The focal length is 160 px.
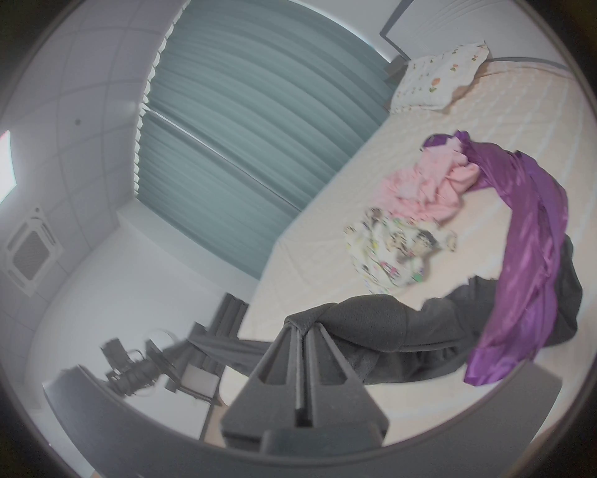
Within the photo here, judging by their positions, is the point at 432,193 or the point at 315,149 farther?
the point at 315,149

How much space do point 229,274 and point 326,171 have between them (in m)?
2.23

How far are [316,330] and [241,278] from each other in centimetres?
289.6

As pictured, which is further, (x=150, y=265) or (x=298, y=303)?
(x=150, y=265)

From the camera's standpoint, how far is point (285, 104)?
3.895 feet

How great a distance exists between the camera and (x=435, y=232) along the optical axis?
22.6 centimetres

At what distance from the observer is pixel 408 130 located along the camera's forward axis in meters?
0.55

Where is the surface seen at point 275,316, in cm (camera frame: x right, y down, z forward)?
(-10.2, 34.8, 69.1)

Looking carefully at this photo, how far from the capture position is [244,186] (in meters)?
1.78

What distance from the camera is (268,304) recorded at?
860 millimetres

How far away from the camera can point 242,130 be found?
1.38 meters

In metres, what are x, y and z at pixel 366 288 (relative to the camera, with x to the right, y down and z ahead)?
(0.166, 0.117, 0.362)

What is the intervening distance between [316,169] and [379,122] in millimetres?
761

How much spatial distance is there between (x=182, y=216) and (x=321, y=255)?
8.278 feet

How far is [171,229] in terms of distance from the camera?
2332 millimetres

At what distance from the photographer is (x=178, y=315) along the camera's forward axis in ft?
6.40

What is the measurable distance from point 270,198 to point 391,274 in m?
1.73

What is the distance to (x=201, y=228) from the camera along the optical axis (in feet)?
7.57

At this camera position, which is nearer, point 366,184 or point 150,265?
point 366,184

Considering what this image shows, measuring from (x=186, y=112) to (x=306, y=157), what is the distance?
146.3 cm

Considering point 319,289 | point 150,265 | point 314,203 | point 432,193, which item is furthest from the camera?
point 150,265

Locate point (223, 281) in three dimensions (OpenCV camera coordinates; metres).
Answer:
(-1.226, 0.693, 2.482)

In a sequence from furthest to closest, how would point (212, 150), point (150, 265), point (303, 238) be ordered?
point (150, 265), point (212, 150), point (303, 238)
